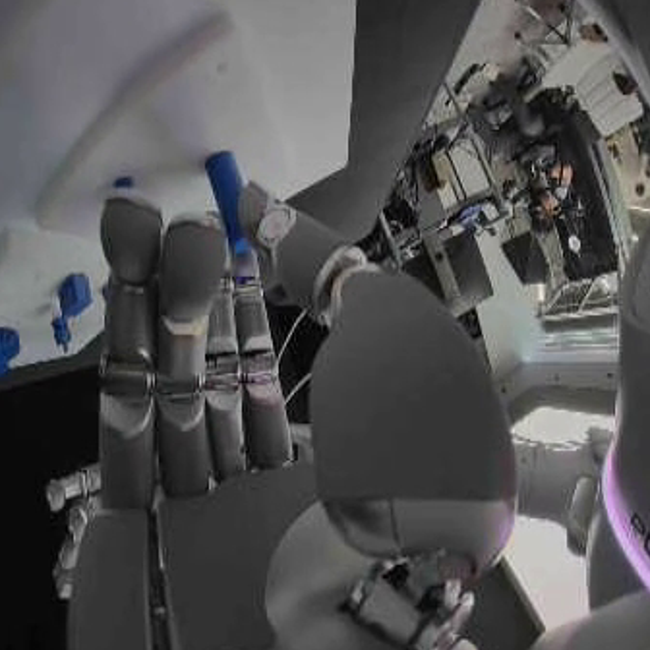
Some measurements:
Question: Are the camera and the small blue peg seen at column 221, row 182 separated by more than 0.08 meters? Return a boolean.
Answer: True

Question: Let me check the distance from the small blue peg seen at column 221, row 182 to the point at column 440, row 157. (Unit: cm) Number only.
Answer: 136.6

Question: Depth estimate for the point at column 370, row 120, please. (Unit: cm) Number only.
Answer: 17.3

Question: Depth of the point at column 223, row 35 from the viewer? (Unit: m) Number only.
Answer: 0.063

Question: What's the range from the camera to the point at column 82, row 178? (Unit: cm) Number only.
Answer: 7.1

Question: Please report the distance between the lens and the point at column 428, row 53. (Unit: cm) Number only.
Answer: 12.2

